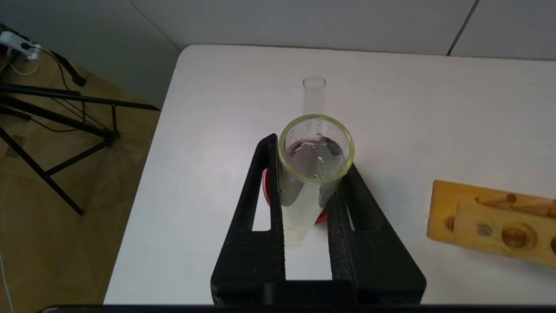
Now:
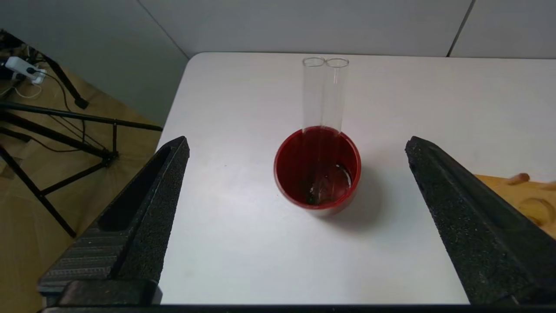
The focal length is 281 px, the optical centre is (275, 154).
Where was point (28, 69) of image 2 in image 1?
[22, 45]
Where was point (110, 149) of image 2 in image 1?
[111, 129]
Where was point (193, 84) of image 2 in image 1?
[185, 79]
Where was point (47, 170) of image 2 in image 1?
[50, 149]
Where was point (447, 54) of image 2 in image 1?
[448, 53]
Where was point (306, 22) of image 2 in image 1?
[298, 18]
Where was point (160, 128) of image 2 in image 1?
[157, 109]
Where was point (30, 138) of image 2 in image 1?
[30, 118]
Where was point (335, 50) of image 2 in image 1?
[330, 45]
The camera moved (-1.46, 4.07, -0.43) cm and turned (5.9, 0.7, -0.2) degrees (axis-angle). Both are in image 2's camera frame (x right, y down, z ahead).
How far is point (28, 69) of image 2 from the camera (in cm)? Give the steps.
Match in image 1: (22, 45)
Lens distortion: small
Corrected for the turn = (22, 45) rotated by (-5.9, -0.7, 0.2) degrees = (25, 75)
Parallax in y = 75 - 69 = 6 px, too small to triangulate
Estimated depth ≈ 185.5 cm
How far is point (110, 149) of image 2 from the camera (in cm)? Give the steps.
Match in image 1: (111, 129)
Lens distortion: small
Corrected for the turn = (111, 129) rotated by (-5.9, -0.7, 0.2) degrees = (107, 157)
Parallax in y = 157 - 149 = 8 px, too small to triangulate
Estimated depth ≈ 150.0 cm
